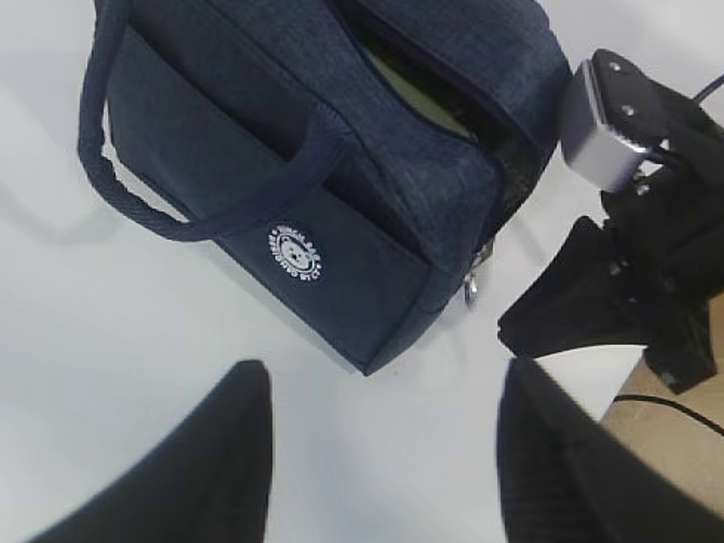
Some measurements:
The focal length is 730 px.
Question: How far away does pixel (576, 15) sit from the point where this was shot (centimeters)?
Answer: 54.8 cm

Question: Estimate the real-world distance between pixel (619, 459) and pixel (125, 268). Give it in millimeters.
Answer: 386 mm

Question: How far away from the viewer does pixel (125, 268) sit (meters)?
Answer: 0.434 m

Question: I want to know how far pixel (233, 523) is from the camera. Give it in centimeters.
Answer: 9.2 cm

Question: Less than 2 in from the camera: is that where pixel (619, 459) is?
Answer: No

